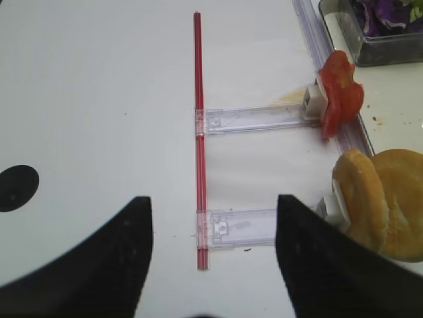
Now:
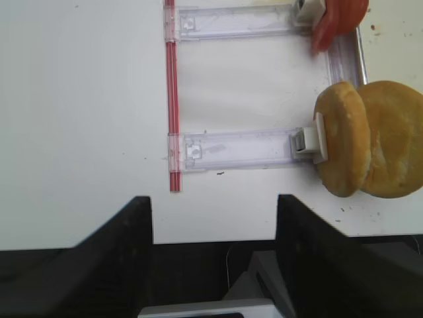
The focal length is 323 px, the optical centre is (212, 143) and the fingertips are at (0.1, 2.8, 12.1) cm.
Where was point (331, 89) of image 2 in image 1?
[342, 156]
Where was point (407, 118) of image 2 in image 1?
[416, 176]
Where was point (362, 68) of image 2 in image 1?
[369, 147]
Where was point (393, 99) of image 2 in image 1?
[400, 162]
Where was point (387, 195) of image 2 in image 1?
[418, 257]
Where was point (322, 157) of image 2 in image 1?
[345, 221]
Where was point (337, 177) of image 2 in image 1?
[362, 235]
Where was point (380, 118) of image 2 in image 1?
[393, 181]
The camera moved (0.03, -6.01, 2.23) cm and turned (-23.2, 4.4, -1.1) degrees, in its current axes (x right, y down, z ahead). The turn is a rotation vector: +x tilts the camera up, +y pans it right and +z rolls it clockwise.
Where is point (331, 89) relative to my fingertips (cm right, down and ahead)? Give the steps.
In image 1: (342, 156)
Lens distortion: small
Corrected for the turn = (342, 156) rotated by (23.2, -4.4, 1.1) degrees = (322, 24)
Disparity in y = 24 − 89 = -65 px
Pixels from centre = 24 − 143 = -119 px
Depth = (focal length × move down − pixels from centre × move ahead) ÷ disparity = (323 × (-6.01) − (-119) × 2.23) ÷ (-65) = (-1941.23 − (-265.37)) ÷ (-65) = -1675.86 ÷ (-65) = 25.8 cm
Right of the camera = (x − centre x) × depth ÷ focal length = (331 − 212) × 25.8 ÷ 323 = 9.5 cm
Down from the camera = (y − centre y) × depth ÷ focal length = (89 − 143) × 25.8 ÷ 323 = -4.3 cm
From the fingertips = (right, down, depth) − fingertips = (9.5, -4.3, 25.8) − (0.1, 2.8, 12.1) = (9.4, -7.1, 13.7) cm
Between the fingers? no
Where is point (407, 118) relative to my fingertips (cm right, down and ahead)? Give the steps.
In image 1: (416, 176)
Lens distortion: small
Corrected for the turn = (416, 176) rotated by (23.2, -4.4, 1.1) degrees = (390, 47)
Disparity in y = 47 − 118 = -71 px
Pixels from centre = 47 − 143 = -96 px
Depth = (focal length × move down − pixels from centre × move ahead) ÷ disparity = (323 × (-6.01) − (-96) × 2.23) ÷ (-71) = (-1941.23 − (-214.08)) ÷ (-71) = -1727.15 ÷ (-71) = 24.3 cm
Right of the camera = (x − centre x) × depth ÷ focal length = (407 − 212) × 24.3 ÷ 323 = 14.7 cm
Down from the camera = (y − centre y) × depth ÷ focal length = (118 − 143) × 24.3 ÷ 323 = -1.9 cm
From the fingertips = (right, down, depth) − fingertips = (14.7, -1.9, 24.3) − (0.1, 2.8, 12.1) = (14.6, -4.7, 12.2) cm
Between the fingers? no
